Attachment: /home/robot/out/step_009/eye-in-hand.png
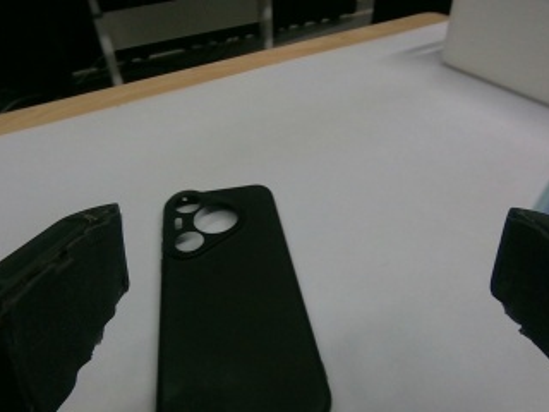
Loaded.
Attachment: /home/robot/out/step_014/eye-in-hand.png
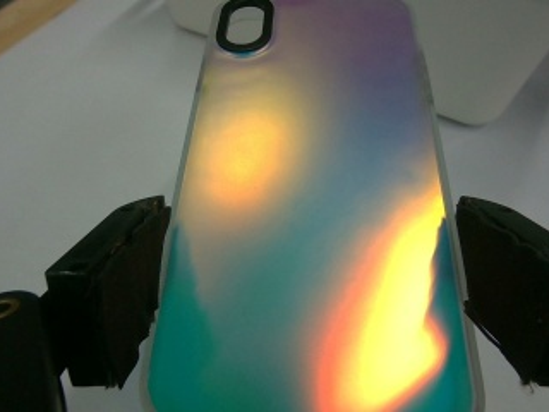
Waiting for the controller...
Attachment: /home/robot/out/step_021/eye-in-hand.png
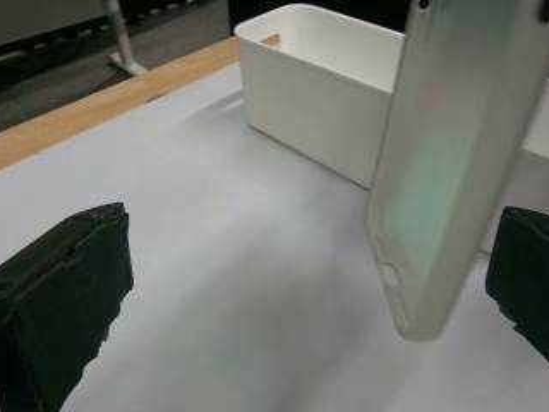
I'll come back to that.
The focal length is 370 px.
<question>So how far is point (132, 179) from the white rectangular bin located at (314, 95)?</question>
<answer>171 mm</answer>
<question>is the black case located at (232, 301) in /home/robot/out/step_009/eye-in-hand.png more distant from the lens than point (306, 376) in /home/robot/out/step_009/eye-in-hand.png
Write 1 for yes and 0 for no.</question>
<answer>1</answer>
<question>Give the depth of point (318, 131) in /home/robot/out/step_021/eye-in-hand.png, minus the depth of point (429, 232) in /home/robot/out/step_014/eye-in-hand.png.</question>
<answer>231 mm</answer>
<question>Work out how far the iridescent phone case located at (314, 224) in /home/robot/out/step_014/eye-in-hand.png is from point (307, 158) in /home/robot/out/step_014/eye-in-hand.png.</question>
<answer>17 mm</answer>
